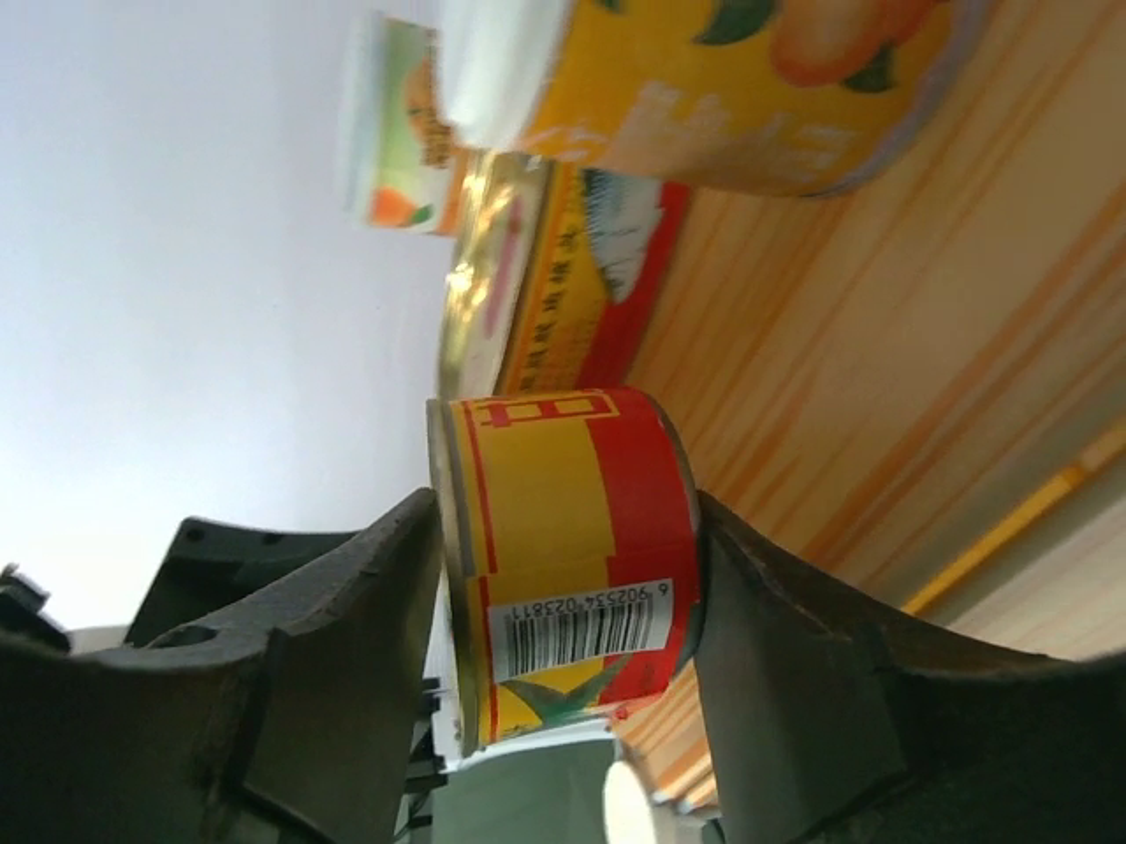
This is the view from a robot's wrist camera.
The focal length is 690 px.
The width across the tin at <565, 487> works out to 4 centimeters.
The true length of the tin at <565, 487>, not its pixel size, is 6 centimeters.
